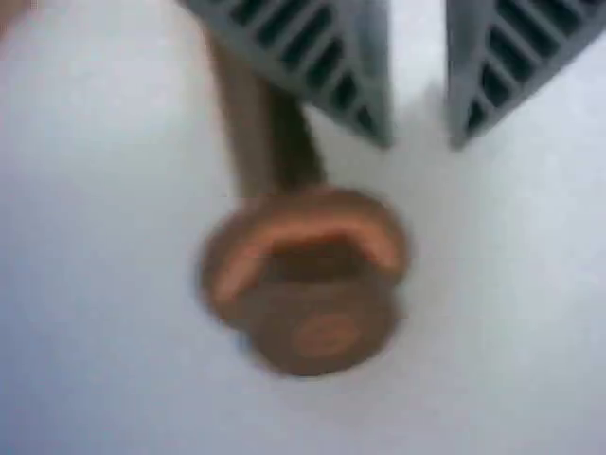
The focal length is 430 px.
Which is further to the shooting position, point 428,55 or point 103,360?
point 103,360

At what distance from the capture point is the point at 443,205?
13.6 cm

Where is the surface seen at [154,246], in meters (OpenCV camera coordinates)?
(-0.050, 0.007, 0.144)

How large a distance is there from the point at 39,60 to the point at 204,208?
0.198 ft

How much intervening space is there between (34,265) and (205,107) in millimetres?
84

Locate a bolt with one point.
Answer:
(303, 285)

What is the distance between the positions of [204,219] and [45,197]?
0.05 meters

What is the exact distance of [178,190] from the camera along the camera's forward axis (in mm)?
135

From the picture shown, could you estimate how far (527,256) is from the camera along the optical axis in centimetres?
14.4

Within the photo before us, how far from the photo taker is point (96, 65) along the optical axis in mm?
118

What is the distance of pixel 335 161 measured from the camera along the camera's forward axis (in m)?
0.13

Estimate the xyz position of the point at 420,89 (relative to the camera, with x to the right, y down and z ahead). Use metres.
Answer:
(0.033, -0.039, 0.120)

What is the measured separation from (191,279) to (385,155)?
0.256 ft

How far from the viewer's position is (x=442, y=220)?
0.455ft

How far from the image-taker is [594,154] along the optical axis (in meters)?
0.13

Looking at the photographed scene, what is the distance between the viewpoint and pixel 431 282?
0.490ft

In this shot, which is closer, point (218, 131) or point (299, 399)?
point (218, 131)
